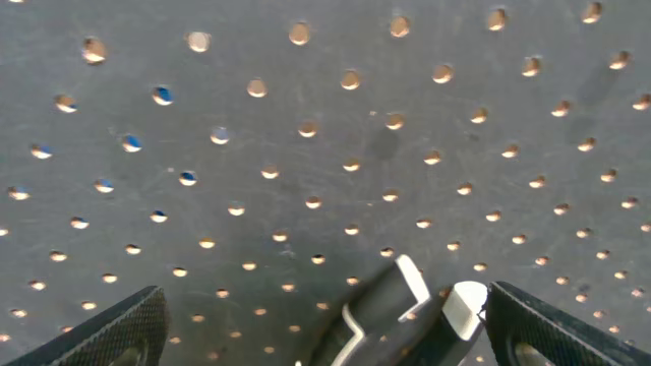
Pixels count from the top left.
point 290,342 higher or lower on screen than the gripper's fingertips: lower
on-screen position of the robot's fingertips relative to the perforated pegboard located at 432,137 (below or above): below
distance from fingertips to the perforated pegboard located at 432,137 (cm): 6.2
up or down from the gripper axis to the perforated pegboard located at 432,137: up
